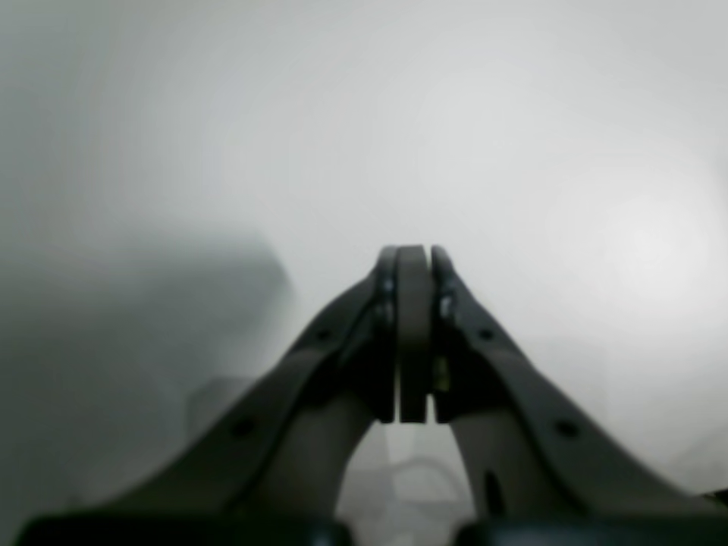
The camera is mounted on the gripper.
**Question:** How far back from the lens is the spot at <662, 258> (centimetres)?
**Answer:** Approximately 17.2 centimetres.

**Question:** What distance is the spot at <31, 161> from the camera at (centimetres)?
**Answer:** Approximately 18.9 centimetres.

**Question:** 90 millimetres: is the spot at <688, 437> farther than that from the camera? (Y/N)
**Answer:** Y.

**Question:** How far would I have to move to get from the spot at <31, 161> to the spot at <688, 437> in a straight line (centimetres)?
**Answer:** Approximately 31.7 centimetres.

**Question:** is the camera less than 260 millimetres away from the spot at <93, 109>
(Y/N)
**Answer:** Y.

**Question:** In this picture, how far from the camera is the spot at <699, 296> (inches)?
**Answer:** Approximately 6.7 inches.

